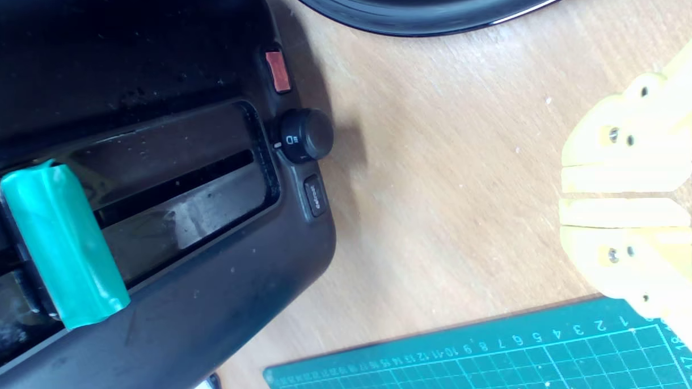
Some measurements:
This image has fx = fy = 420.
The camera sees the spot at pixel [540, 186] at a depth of 28.0cm.
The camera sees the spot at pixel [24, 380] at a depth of 14.6cm.
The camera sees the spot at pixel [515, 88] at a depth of 27.0cm.
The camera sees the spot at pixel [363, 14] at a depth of 29.6cm.
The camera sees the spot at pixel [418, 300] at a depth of 35.8cm.
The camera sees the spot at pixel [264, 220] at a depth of 26.2cm.
